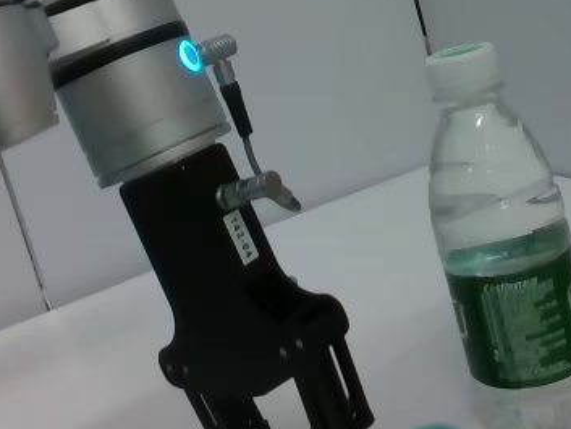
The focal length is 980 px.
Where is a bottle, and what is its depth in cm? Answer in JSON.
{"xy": [495, 196], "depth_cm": 42.2}
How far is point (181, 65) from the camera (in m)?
0.364
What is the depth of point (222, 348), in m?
0.364
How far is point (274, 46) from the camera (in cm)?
88.9
